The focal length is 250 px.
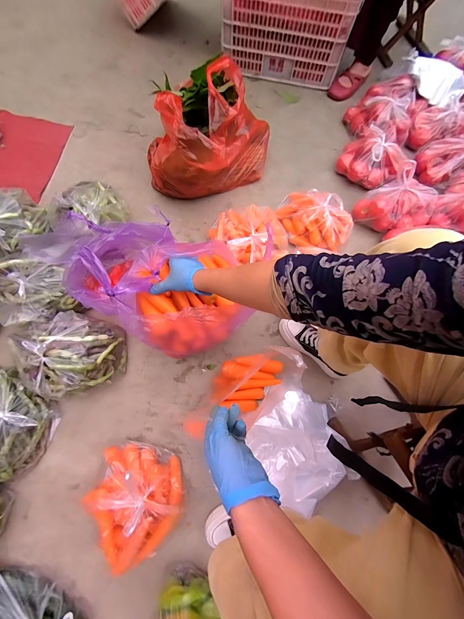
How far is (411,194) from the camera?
813mm

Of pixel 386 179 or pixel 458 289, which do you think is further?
pixel 386 179

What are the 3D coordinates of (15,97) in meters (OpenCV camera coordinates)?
(-0.922, -0.902, 1.057)

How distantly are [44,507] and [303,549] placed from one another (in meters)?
0.796

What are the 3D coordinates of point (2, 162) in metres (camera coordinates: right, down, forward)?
(-0.876, -0.562, 0.947)

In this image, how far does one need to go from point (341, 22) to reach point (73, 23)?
1.150 m

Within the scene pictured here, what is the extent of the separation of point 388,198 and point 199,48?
1118 mm

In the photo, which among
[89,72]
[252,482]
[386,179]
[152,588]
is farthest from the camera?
[89,72]

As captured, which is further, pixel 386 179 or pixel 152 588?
pixel 386 179

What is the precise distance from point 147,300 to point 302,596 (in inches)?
18.52

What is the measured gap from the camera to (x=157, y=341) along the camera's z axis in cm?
50.7

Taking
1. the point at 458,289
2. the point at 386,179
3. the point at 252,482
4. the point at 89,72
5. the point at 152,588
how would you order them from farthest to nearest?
the point at 89,72, the point at 386,179, the point at 152,588, the point at 252,482, the point at 458,289

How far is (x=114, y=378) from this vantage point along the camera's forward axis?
2.457 ft

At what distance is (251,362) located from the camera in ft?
2.317

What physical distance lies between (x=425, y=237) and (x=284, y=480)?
24.91 inches

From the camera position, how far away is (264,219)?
2.707 feet

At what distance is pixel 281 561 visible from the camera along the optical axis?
0.229 meters

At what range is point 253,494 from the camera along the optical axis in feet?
0.876

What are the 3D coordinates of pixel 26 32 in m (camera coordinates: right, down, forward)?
(-0.907, -1.225, 1.095)

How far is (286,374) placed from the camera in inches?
26.75

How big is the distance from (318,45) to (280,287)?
1.177m

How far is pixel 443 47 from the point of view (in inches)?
36.05

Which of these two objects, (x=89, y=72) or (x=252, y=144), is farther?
(x=89, y=72)
